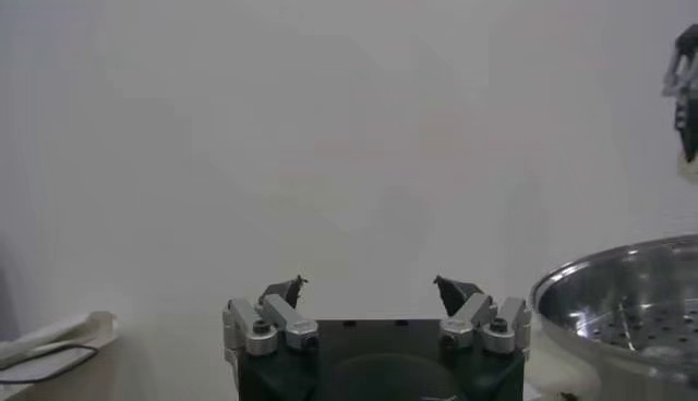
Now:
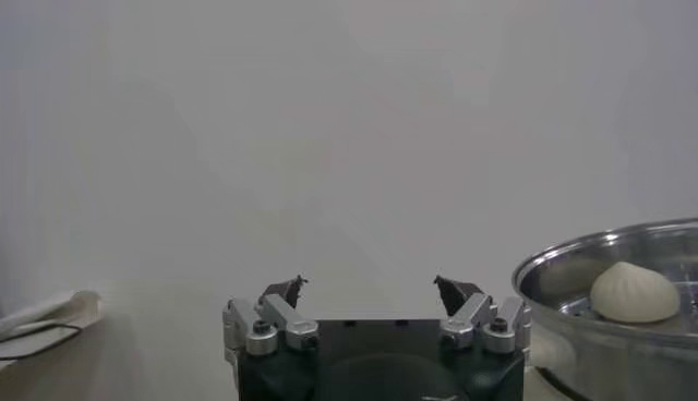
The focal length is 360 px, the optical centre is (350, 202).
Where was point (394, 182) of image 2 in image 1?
[405, 197]
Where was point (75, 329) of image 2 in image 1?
[91, 350]
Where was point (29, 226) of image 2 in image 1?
[46, 246]
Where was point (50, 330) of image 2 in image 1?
[66, 351]
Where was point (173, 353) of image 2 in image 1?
[187, 372]
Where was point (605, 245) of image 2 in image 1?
[626, 260]
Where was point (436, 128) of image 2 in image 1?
[447, 141]
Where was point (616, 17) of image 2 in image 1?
[626, 27]
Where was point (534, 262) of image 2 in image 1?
[552, 278]
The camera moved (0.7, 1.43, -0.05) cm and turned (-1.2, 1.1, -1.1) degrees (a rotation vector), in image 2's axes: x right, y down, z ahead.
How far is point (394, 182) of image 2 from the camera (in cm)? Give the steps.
Same point in image 1: (405, 197)
Lens distortion: small
With the camera's turn undone = (405, 197) rotated by (1.2, -1.1, 1.1) degrees = (398, 190)
Shift in y = 190 - 182 = 8 px, too small to triangulate
Estimated depth ≈ 61.2 cm
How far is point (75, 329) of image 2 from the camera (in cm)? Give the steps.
Same point in image 1: (91, 350)
Lens distortion: small
With the camera's turn undone = (91, 350) rotated by (1.2, -1.1, 1.1) degrees = (80, 338)
Shift in y = 338 - 329 = 9 px, too small to triangulate
Estimated depth ≈ 54.8 cm
